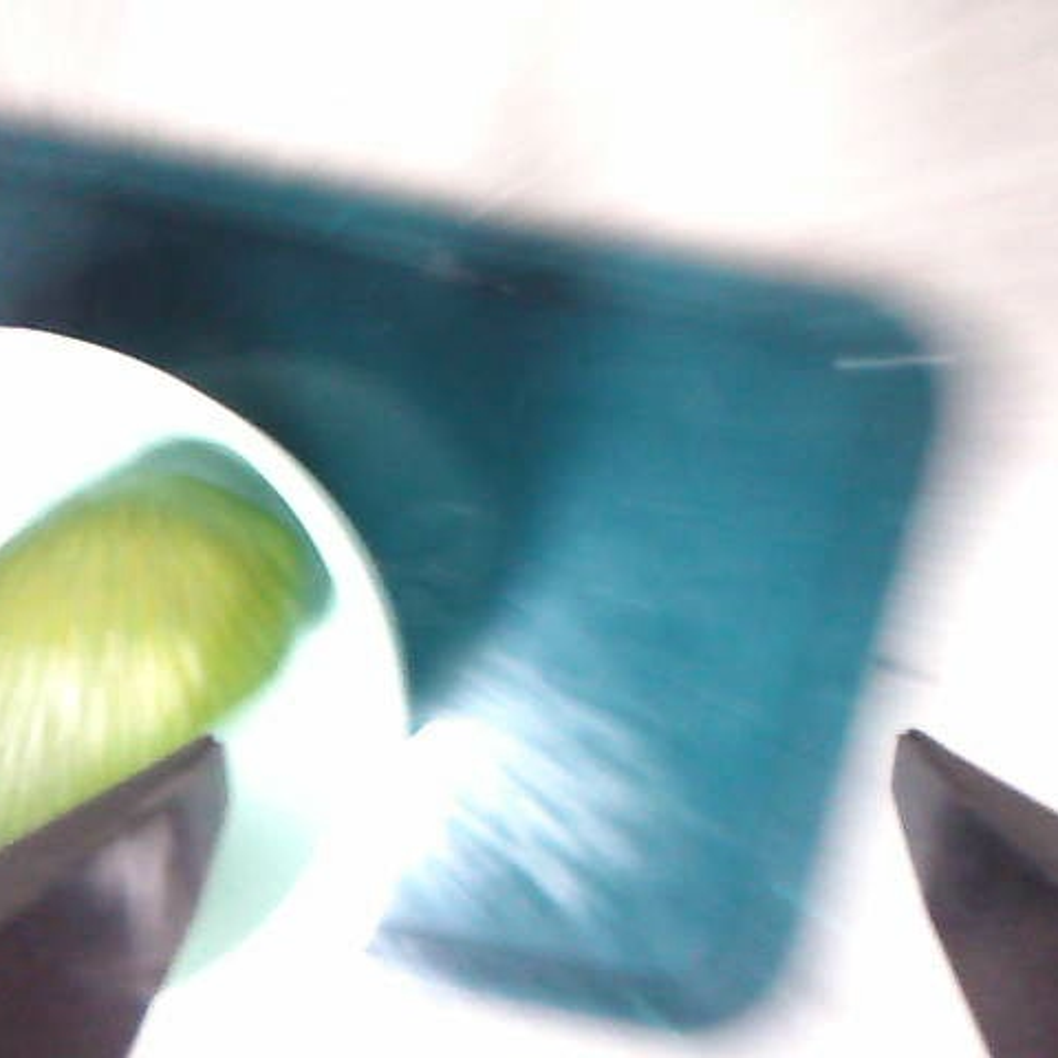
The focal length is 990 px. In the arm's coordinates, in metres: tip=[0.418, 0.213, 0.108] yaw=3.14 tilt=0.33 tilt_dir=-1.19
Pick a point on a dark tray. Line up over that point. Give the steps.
Dark tray: at (622, 472)
Spot straight below the gripper: (610, 648)
Gap right in the image ≈ 0.002 m
Gap up in the image ≈ 0.035 m
Image right, in the arm's axes = (cos(yaw), sin(yaw)) = (cos(3.14), sin(3.14)) = (-1.000, 0.002)
Image up, in the arm's axes = (-sin(yaw), cos(yaw)) = (-0.002, -1.000)
Move = gap right × image right + gap up × image up = 0.002 × (-1.000, 0.002) + 0.035 × (-0.002, -1.000) = (-0.002, -0.035) m
Target = tip + move = (0.418, 0.213) + (-0.002, -0.035) = (0.416, 0.178) m
Distance to move = √((-0.002)² + (-0.035)²) = 0.035 m
Lined up already (within 0.02 m)? 0.035 ≥ 0.02, so no
